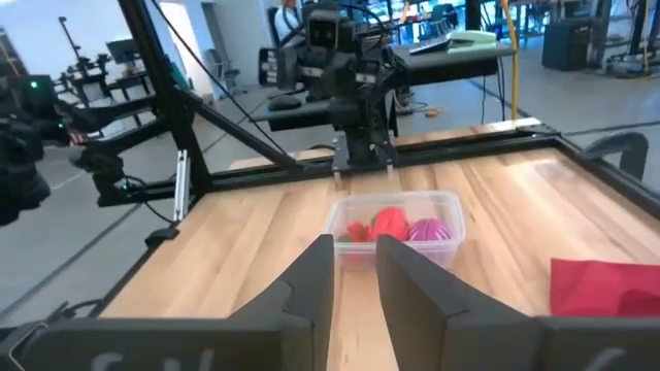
I'm trying to figure out if the spot at pixel [94, 274] or the spot at pixel [165, 240] is closer to the camera. Which?
A. the spot at pixel [165, 240]
B. the spot at pixel [94, 274]
Answer:
A
Along the viewing direction, how far away is the spot at pixel [136, 257]?
A. 1.26 m
B. 0.26 m
C. 0.58 m
Answer:
C
Estimate depth: the spot at pixel [134, 104].
A. 0.42 m
B. 0.76 m
Answer:
B
Tell me the distance between the spot at pixel [579, 183] and the spot at pixel [609, 209].
A. 0.16 m
B. 0.08 m
C. 0.04 m
Answer:
B
Quick check: how far is the spot at pixel [136, 257] from the spot at pixel [165, 240]?
A. 0.11 m
B. 0.05 m
Answer:
B
what is distance of the spot at pixel [609, 209] to the camera
A. 0.15 m
B. 0.26 m
C. 0.44 m
Answer:
C
How far does the spot at pixel [579, 183] lie from the point of view of this shot?
A. 1.01 m
B. 0.13 m
C. 0.25 m
D. 0.51 m
Answer:
D
Please tell me the depth of the spot at pixel [562, 207] as seen from the camera.
A. 0.46 m
B. 0.24 m
Answer:
A
